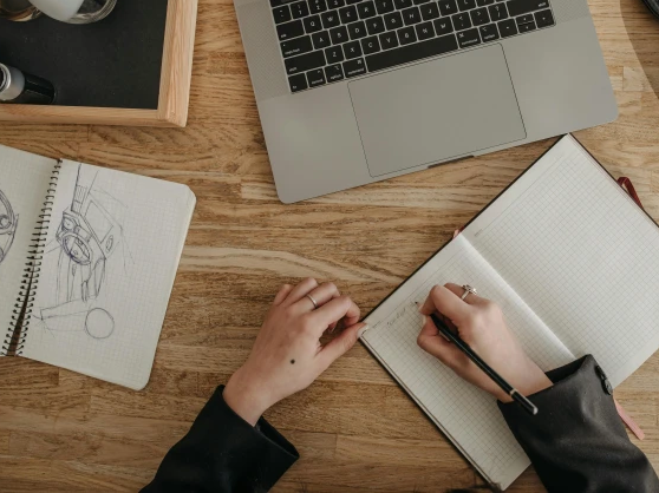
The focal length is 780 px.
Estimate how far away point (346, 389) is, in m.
0.791
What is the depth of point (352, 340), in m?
0.773
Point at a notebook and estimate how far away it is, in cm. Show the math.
Location: (542, 295)
Opposite edges: (411, 394), (645, 214)
Size in pixels = sqrt((645 - 411)**2 + (394 - 214)**2) = 295 px
True size ~ 29.7 cm
Distance from the camera = focal length * true size / size in pixels = 780 * 29.7 / 295 = 78.5 cm
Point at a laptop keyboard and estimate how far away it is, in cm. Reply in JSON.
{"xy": [411, 11], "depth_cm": 79.6}
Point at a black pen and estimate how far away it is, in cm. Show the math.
Location: (484, 367)
Opposite edges: (431, 316), (536, 414)
Size in pixels = sqrt((536 - 431)**2 + (414 - 316)**2) = 144 px
True size ~ 13.2 cm
Distance from the camera = focal length * true size / size in pixels = 780 * 13.2 / 144 = 71.5 cm
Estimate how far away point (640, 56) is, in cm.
81.9
